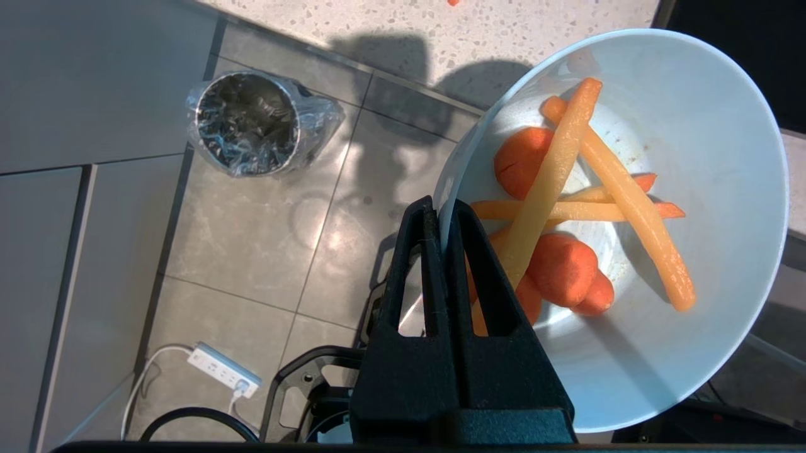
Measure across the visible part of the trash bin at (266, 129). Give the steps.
Physical span ≈ 18.7 cm
Edges: (263, 71), (269, 175)
Apparent span = √((269 - 263)² + (175 - 71)²) = 104 px
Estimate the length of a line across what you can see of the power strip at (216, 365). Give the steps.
Physical span ≈ 20.7 cm
Edges: (193, 351), (256, 389)
Apparent span = √((256 - 193)² + (389 - 351)²) = 74 px
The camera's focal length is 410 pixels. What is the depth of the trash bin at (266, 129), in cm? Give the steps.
Distance from the camera = focal length · physical span / apparent span = 410 · 18.7 / 104 = 73.7 cm
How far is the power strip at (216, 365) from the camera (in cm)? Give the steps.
Distance from the camera = focal length · physical span / apparent span = 410 · 20.7 / 74 = 114.7 cm
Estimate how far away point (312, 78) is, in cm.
101.1
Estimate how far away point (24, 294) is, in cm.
57.1
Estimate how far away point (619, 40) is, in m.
0.116
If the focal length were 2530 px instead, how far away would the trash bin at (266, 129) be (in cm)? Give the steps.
Distance from the camera = focal length · physical span / apparent span = 2530 · 18.7 / 104 = 454.9 cm
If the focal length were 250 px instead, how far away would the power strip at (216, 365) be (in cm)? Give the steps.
Distance from the camera = focal length · physical span / apparent span = 250 · 20.7 / 74 = 69.9 cm
